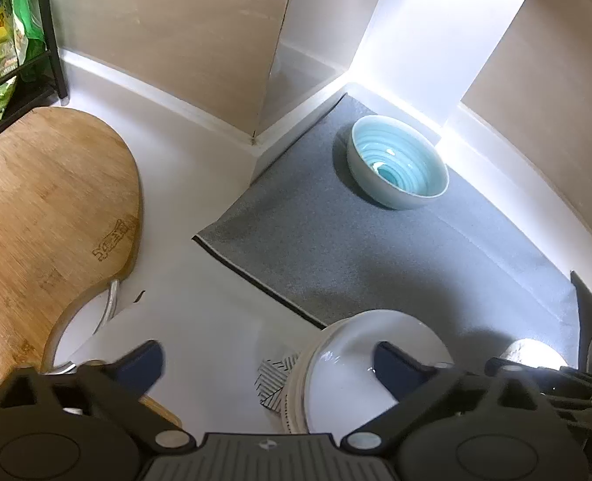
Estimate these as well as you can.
A string stretched from the wooden board at [16, 244] to the spot at [518, 316] would measure 518 mm.
Weighing the spot at [431, 52] against the spot at [166, 225] for camera distance, the nearer is the spot at [166, 225].
When the wooden board at [16, 244] and the spot at [507, 55] are compared by distance to the camera, the closer is the wooden board at [16, 244].
A string stretched from the spot at [166, 225] to the spot at [518, 233] would measure 452 mm.
A straight line from the spot at [431, 52] to the spot at [507, 55] would be 178 mm long.
The distance from the camera to the spot at [518, 233] is 395 mm.
The camera sees the spot at [49, 238] at a depth of 213 mm.
The estimated depth of the spot at [518, 316] from the camera is 316 mm.
